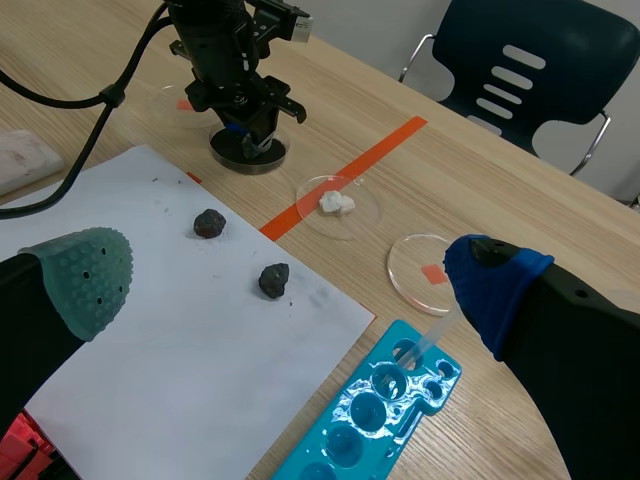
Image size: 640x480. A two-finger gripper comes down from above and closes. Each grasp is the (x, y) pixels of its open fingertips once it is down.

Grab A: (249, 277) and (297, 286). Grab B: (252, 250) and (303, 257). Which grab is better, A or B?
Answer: A

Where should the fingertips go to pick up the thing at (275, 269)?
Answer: [[246, 279], [299, 287]]

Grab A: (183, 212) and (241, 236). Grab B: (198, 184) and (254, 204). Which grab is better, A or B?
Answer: A

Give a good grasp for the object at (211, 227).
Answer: [[182, 228], [237, 226]]

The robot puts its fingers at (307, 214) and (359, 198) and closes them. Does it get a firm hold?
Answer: Yes

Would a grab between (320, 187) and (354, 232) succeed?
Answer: No

